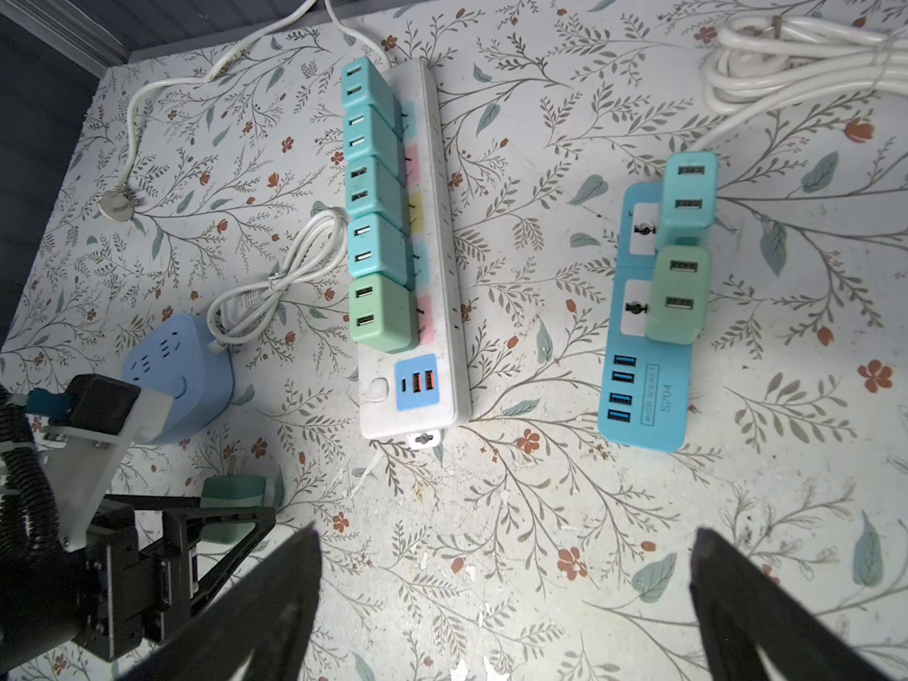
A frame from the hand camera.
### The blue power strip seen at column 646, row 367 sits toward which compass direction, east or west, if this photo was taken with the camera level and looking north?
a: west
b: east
b

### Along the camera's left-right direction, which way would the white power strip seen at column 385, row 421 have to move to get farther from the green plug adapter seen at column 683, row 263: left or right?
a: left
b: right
a

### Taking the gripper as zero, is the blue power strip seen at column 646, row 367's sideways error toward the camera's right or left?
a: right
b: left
a

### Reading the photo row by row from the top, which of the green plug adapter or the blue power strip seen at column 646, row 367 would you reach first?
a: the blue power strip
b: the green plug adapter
b

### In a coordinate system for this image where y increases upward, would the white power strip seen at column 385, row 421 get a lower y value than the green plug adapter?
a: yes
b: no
a

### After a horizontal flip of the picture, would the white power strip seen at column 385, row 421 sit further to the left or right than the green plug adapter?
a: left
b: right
b

